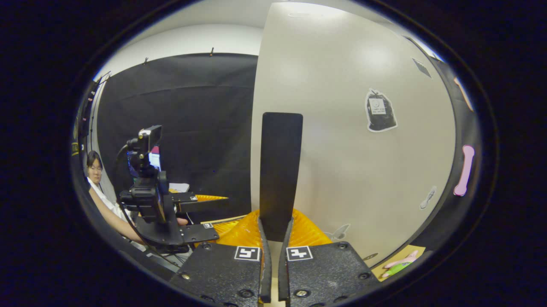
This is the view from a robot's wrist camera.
Determine whether pixel (331, 162) or pixel (174, 117) is closer to the camera.
=> Pixel (331, 162).
Can you tell how far pixel (330, 132) is from the camera? I need it in mm.
=> 137 mm.
Calculate the distance from pixel (174, 117) to pixel (371, 168). I need it in mm.
=> 1282 mm.
Guess how far pixel (323, 58) is from the lens. I need it in mm.
=> 126 mm.
